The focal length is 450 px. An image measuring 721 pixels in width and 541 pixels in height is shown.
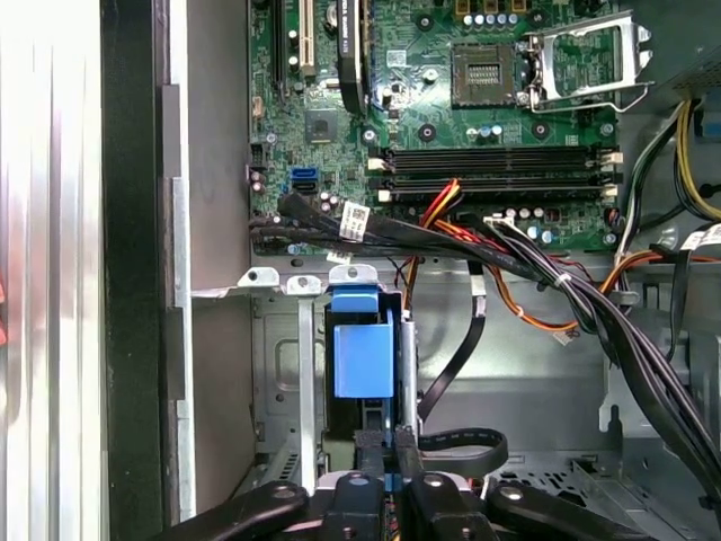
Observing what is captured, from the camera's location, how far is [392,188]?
282mm

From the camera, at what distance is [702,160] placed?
300 millimetres

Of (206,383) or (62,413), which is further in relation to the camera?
(62,413)

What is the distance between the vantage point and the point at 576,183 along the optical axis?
285 millimetres

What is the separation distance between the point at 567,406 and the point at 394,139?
0.722 feet

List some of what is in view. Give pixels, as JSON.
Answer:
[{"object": "flat black wire", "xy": [456, 452]}]

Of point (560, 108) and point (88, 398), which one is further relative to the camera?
point (88, 398)

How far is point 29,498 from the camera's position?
329mm

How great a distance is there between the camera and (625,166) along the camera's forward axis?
29.9 centimetres

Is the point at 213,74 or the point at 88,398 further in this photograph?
the point at 88,398

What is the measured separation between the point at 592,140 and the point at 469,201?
94 millimetres

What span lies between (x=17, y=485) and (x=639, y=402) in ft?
1.355

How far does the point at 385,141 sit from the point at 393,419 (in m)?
0.194

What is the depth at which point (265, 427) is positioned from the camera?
314 millimetres

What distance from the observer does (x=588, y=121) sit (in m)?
0.287

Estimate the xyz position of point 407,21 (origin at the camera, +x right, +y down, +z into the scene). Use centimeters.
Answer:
(3.3, -17.0, 29.8)

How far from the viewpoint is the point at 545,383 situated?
1.024ft

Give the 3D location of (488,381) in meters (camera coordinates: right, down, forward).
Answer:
(0.091, 0.075, 0.314)
